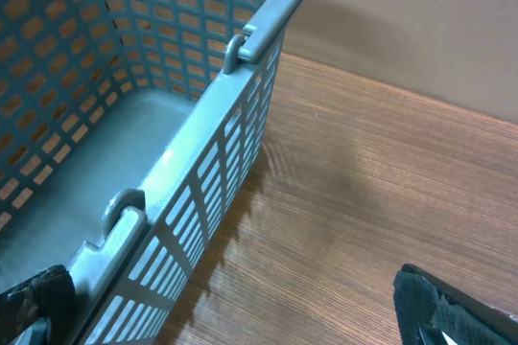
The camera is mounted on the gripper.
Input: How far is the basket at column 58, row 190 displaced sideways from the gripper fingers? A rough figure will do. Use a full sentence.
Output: The lateral offset of the basket from the gripper fingertips is 0.24 m left.
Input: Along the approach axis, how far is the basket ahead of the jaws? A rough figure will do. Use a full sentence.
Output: Moving straight along its axis, the tool tip reaches the level of the basket after 0.29 m.
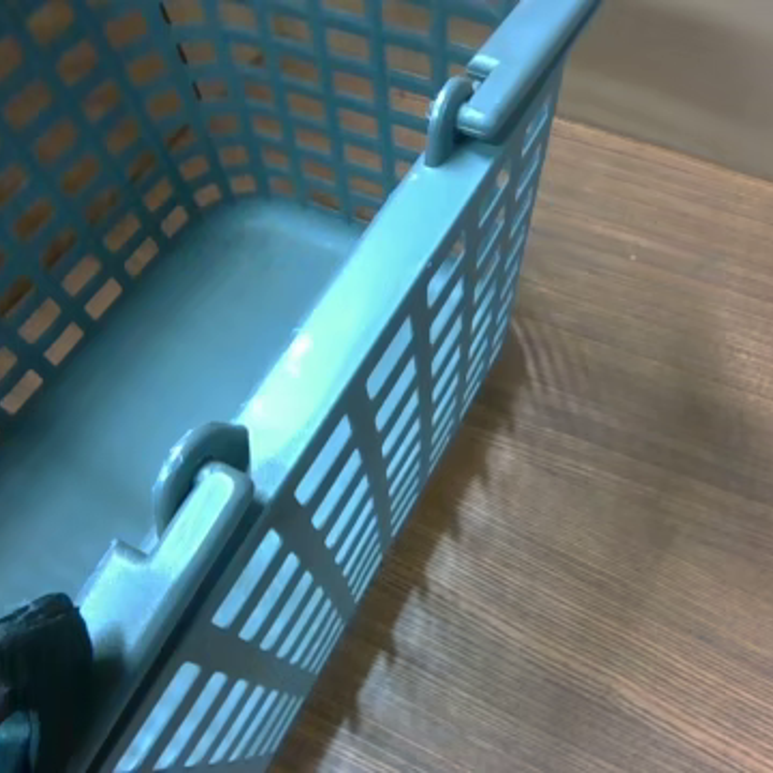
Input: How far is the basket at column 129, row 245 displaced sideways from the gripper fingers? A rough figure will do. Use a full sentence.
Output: The lateral offset of the basket from the gripper fingertips is 0.21 m left.
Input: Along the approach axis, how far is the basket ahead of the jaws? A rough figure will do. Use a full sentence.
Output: Moving straight along its axis, the tool tip reaches the level of the basket after 0.36 m.
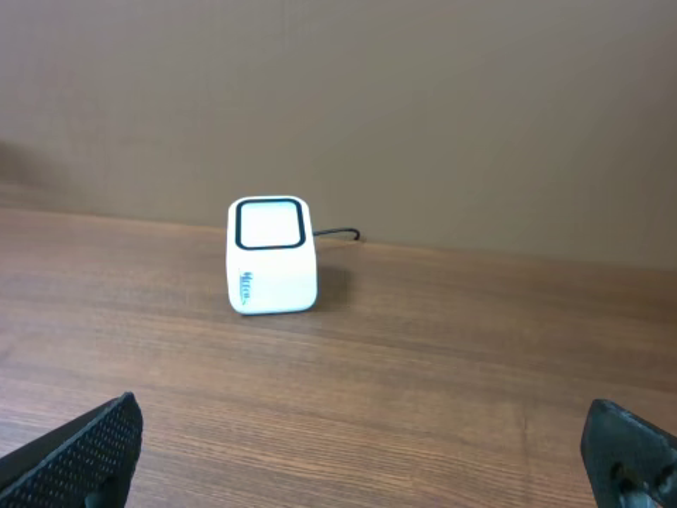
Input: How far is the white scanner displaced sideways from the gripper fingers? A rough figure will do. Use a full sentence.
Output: The lateral offset of the white scanner from the gripper fingertips is 0.09 m left.
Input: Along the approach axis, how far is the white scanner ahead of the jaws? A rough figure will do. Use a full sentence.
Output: Moving straight along its axis, the tool tip reaches the level of the white scanner after 0.35 m.
